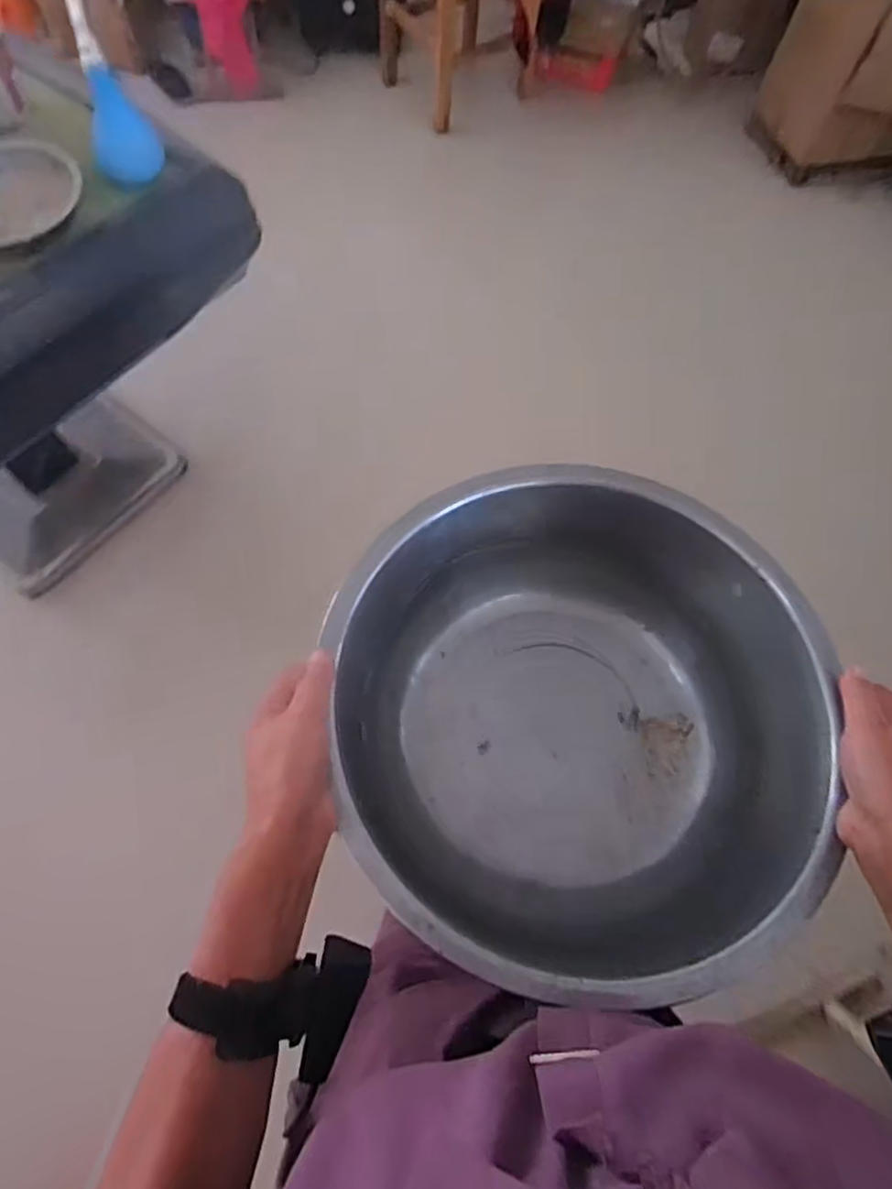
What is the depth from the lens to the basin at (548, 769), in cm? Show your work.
Opposite edges: (579, 464), (579, 1005)
Physical size across the line of sight ≈ 43.1 cm
Apparent size = 1005 - 464 = 541 px
Focal length ≈ 660 px
Distance from the camera = focal length * physical size / apparent size = 660 * 43.1 / 541 = 52.6 cm
